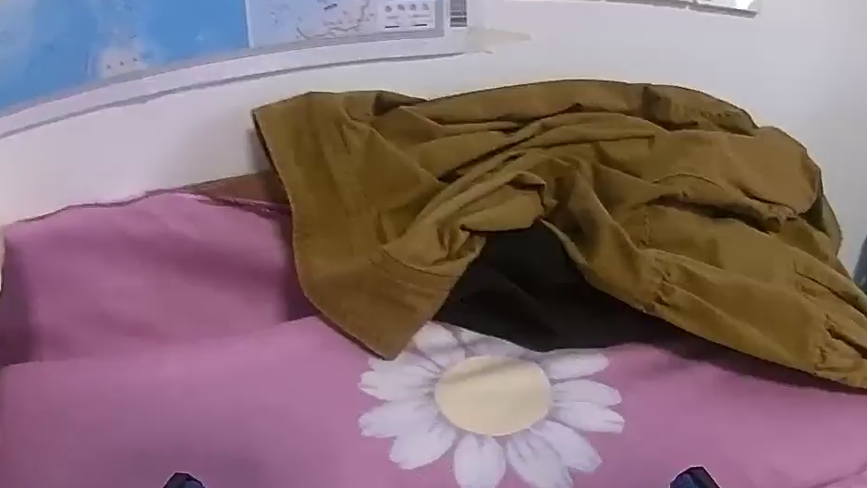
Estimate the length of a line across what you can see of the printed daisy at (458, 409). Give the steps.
True span ≈ 11.6 cm
Edge pixels: (364, 392), (581, 432)
Span in pixels = sqrt((581 - 364)^2 + (432 - 392)^2) = 221 px
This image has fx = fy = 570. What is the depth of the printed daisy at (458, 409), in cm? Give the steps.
Distance from the camera = focal length * true span / span in pixels = 570 * 11.6 / 221 = 29.9 cm
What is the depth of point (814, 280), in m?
0.305
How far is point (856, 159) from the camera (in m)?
0.577
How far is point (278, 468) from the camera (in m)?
0.266
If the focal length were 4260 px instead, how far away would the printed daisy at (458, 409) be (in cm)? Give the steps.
Distance from the camera = focal length * true span / span in pixels = 4260 * 11.6 / 221 = 223.6 cm
